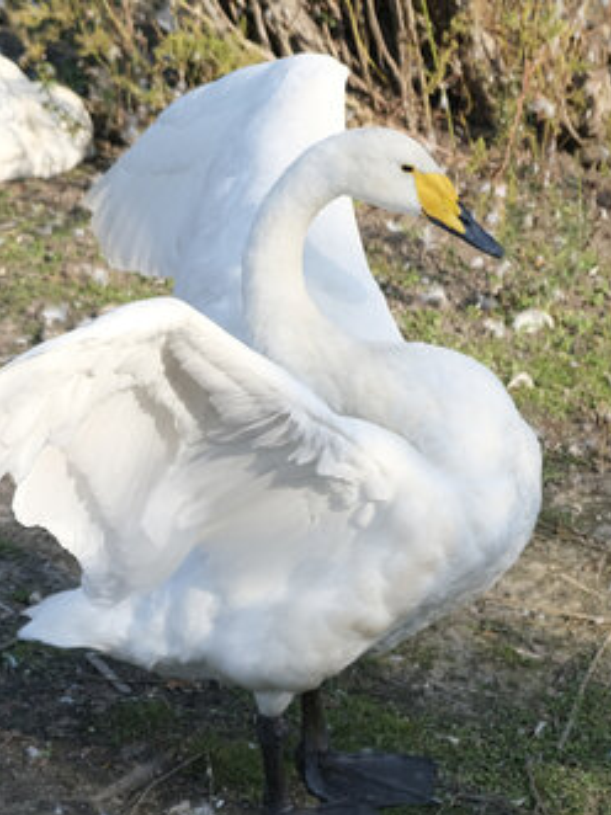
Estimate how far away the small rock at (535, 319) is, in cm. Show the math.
Edges: (511, 327), (551, 315)
True span: about 16.9 cm
Span in pixels = sqrt((551 - 511)^2 + (327 - 315)^2) = 42 px
Focal length: about 1640 px
Distance from the camera = focal length * true span / span in pixels = 1640 * 16.9 / 42 = 659.9 cm
